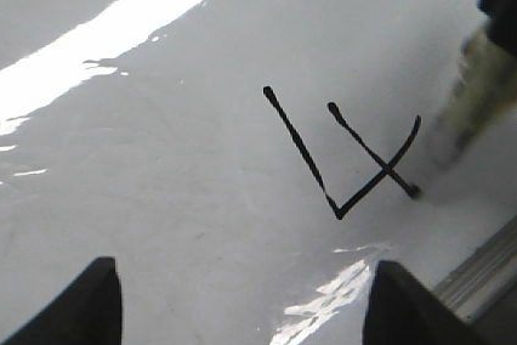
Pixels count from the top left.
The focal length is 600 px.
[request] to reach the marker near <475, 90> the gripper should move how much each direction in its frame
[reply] 0.083 m right, 0.011 m up and 0.105 m forward
